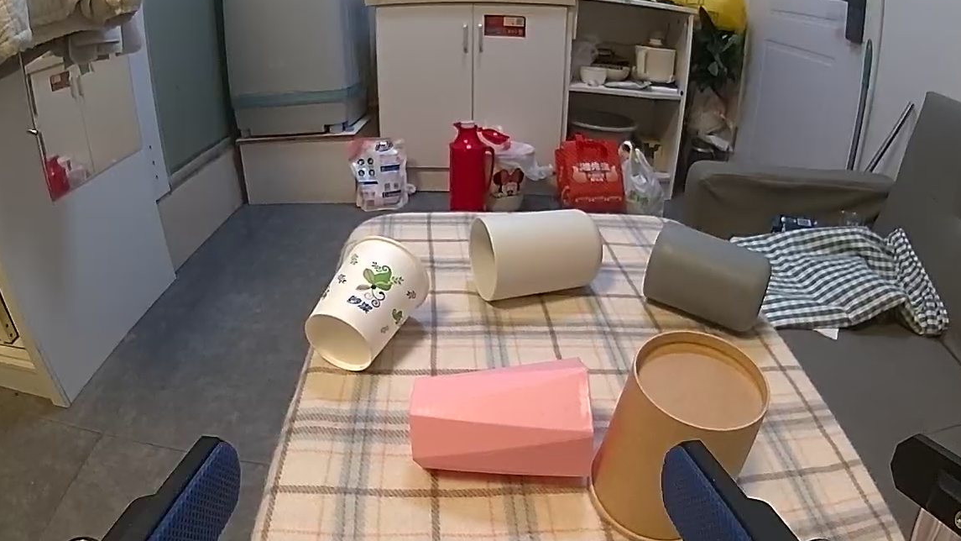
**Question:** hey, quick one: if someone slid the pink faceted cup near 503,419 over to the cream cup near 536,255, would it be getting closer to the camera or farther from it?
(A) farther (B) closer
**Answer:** (A)

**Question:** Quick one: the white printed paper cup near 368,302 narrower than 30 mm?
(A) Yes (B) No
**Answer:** (B)

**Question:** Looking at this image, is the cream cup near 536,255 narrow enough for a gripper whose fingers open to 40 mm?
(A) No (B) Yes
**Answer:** (A)

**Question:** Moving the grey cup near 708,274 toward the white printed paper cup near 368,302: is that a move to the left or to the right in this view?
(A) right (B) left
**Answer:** (B)

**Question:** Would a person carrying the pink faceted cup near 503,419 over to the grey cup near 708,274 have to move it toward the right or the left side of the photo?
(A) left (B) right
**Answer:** (B)

